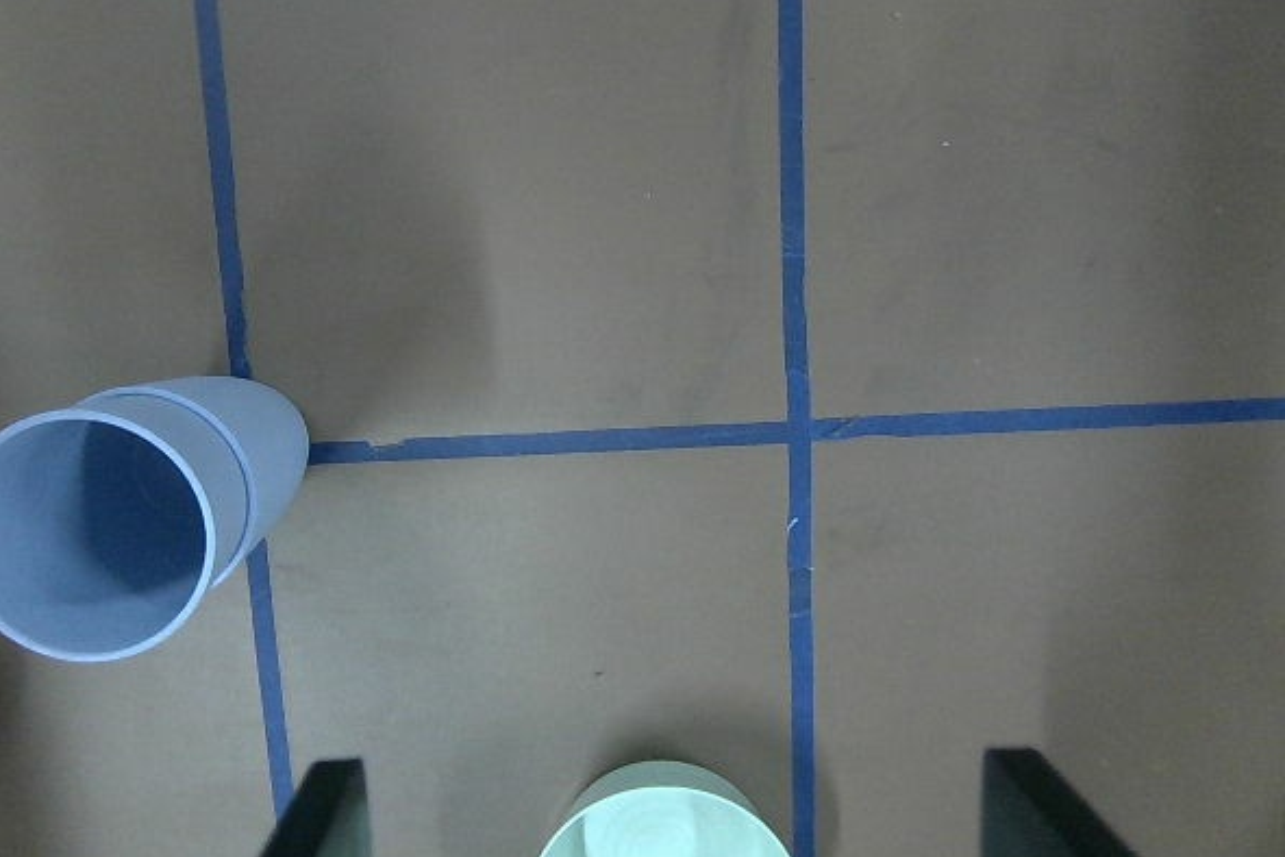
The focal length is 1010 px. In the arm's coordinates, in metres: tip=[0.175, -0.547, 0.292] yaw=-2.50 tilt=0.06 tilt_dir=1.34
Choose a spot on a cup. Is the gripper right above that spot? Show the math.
Cup: at (664, 851)
Going straight down, the gripper lands at: (651, 458)
Error right in the picture: about 0.003 m
Error up in the picture: about -0.193 m
Picture right, in the arm's axes = (cos(yaw), sin(yaw)) = (cos(-2.50), sin(-2.50)) = (-0.801, -0.598)
Picture up, in the arm's axes = (-sin(yaw), cos(yaw)) = (0.598, -0.801)
Move = error right * picture right + error up * picture up = 0.003 * (-0.801, -0.598) + (-0.193) * (0.598, -0.801) = (-0.118, 0.153) m
Target = tip + move = (0.175, -0.547) + (-0.118, 0.153) = (0.057, -0.394) m
Distance to move = sqrt((-0.118)^2 + 0.153^2) = 0.193 m
Lined up (within 0.02 m)? 0.193 >= 0.02, so no
